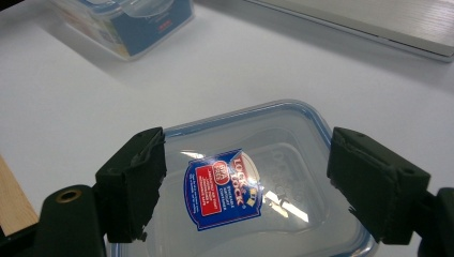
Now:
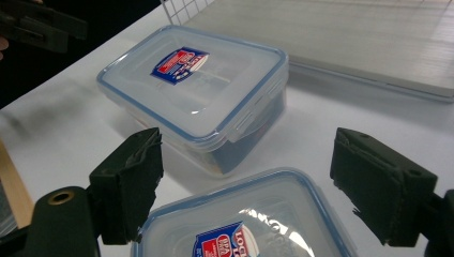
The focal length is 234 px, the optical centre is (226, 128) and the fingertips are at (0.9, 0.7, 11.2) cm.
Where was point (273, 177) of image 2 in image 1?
[276, 109]
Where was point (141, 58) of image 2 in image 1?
out of view
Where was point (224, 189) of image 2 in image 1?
[221, 118]
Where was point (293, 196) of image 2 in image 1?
[297, 128]
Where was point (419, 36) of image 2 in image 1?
out of view
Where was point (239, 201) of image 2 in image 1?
[238, 130]
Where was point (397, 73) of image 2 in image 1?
[401, 28]
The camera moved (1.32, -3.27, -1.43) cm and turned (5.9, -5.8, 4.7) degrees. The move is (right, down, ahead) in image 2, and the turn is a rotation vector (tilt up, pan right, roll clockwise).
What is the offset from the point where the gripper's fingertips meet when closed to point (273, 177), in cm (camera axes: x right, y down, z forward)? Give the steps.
Match in image 1: (276, 109)
Lens distortion: small
Without the rotation = (276, 109) rotated by (-5.9, 5.8, -4.7) degrees = (300, 128)
Parallax in y = 128 - 177 = -49 px
Pixels from centre = 128 - 128 = 0 px
Depth = (focal length * move down - pixels from centre * move ahead) / parallax = (234 * (-3.27) - 0 * (-1.43)) / (-49) = (-765.18 - 0) / (-49) = -765.18 / (-49) = 15.6 cm
Right of the camera = (x - centre x) * depth / focal length = (273 - 226) * 15.6 / 234 = 3.1 cm
Down from the camera = (y - centre y) * depth / focal length = (177 - 128) * 15.6 / 234 = 3.3 cm
Offset = (right, down, depth) - fingertips = (3.1, 3.3, 15.6) - (0.9, 0.7, 11.2) = (2.2, 2.6, 4.4) cm
Between the fingers? no
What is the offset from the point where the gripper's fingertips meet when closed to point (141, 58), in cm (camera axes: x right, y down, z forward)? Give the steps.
Match in image 1: out of view, so can't triangulate
Depth ≈ 26.5 cm
Right of the camera = (x - centre x) * depth / focal length = (141 - 226) * 26.5 / 234 = -9.6 cm
Down from the camera = (y - centre y) * depth / focal length = (58 - 128) * 26.5 / 234 = -7.9 cm
Offset = (right, down, depth) - fingertips = (-9.6, -7.9, 26.5) - (0.9, 0.7, 11.2) = (-10.5, -8.6, 15.3) cm
Between the fingers? no
